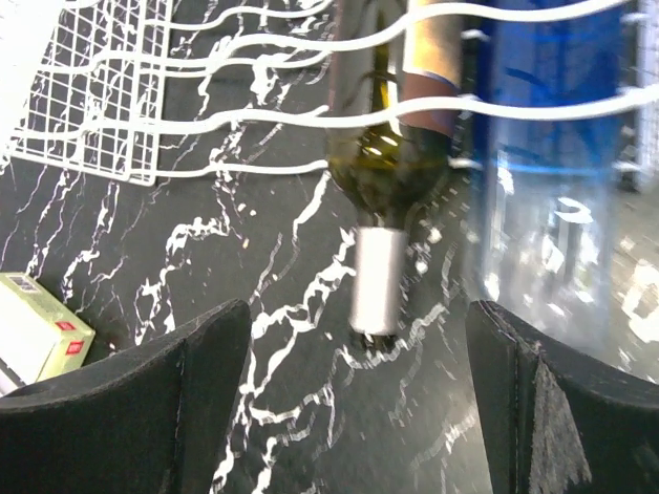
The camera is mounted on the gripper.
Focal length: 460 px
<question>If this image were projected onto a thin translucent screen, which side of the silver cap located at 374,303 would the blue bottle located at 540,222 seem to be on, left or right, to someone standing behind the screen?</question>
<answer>left</answer>
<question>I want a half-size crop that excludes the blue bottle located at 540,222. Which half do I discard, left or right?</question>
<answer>right</answer>
